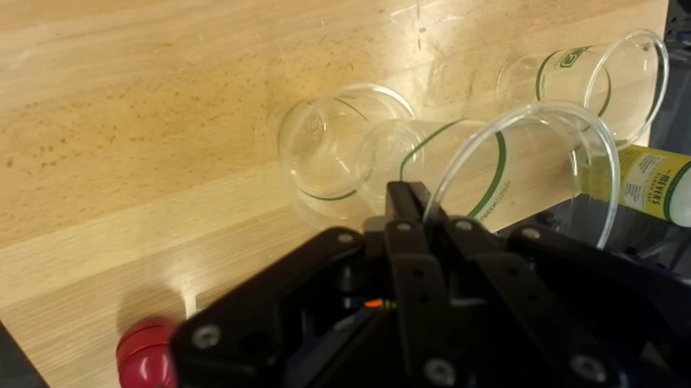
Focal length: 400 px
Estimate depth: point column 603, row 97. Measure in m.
0.463 m

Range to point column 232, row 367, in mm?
74 mm

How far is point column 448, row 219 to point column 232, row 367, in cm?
8.4 cm

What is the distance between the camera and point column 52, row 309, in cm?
29.7 cm

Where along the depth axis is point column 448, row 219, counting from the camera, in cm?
13.3 cm

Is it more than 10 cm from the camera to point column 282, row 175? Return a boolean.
true

